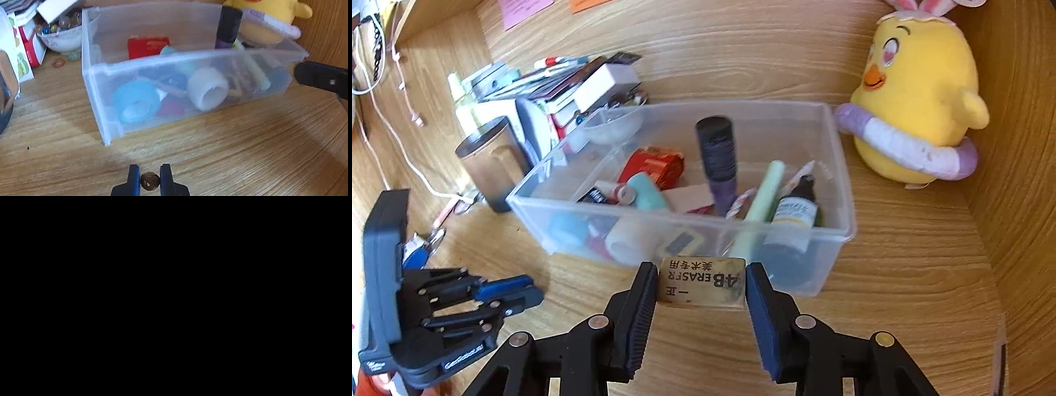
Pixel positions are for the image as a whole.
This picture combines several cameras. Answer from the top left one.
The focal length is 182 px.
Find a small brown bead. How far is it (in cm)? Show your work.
Position in the image: (150, 181)
Edges: (150, 171), (150, 191)
Apparent size = 191 − 171 = 20 px
True size ≈ 1.4 cm
Depth = focal length × true size / apparent size = 182 × 1.4 / 20 = 12.7 cm
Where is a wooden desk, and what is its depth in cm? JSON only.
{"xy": [255, 170], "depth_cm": 14.2}
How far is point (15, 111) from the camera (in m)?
0.19
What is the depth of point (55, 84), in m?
0.22
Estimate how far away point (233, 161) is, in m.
0.15
